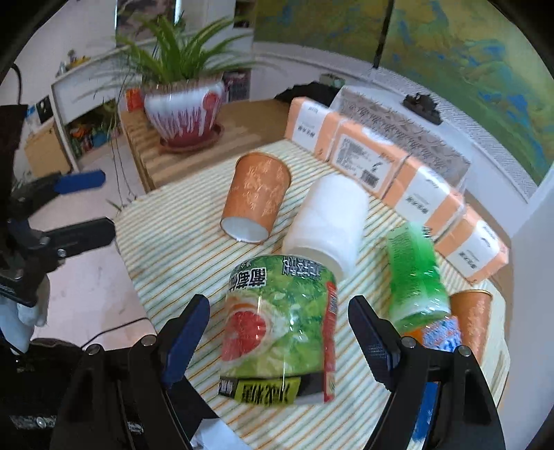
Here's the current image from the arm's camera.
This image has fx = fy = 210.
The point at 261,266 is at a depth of 13.3 centimetres.
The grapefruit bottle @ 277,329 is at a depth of 10.6 centimetres.
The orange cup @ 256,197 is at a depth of 20.7 centimetres.
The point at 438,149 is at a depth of 64.7 centimetres.
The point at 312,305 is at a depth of 11.8 centimetres.
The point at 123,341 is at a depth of 73.0 centimetres.
